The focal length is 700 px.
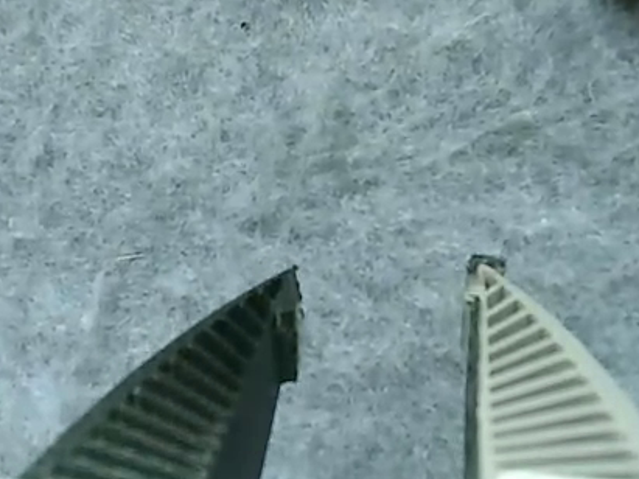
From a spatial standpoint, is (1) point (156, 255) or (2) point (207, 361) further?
(1) point (156, 255)

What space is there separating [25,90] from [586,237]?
0.125m

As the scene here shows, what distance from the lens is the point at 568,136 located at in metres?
0.134

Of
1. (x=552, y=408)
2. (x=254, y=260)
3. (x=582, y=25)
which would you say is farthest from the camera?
(x=254, y=260)

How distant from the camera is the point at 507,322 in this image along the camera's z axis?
110 millimetres

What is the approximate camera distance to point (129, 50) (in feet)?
0.497

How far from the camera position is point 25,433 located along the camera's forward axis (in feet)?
0.552

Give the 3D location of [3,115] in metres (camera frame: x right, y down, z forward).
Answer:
(-0.072, -0.028, 0.160)

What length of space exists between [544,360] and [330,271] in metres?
0.056

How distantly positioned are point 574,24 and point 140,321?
0.360ft

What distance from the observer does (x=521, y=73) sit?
134mm

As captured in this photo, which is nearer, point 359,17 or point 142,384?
point 142,384

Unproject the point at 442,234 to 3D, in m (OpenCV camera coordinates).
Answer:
(0.025, -0.001, 0.141)

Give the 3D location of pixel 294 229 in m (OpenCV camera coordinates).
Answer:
(-0.005, -0.002, 0.148)

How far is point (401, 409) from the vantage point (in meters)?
0.148

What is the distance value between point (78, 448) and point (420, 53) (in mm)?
94

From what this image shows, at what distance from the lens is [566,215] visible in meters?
0.136

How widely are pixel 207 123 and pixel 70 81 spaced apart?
1.33 inches

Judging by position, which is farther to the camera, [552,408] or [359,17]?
[359,17]

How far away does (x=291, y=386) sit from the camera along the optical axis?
15.2 centimetres

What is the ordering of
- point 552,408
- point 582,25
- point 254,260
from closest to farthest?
1. point 552,408
2. point 582,25
3. point 254,260

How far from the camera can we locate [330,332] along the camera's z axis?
149 millimetres
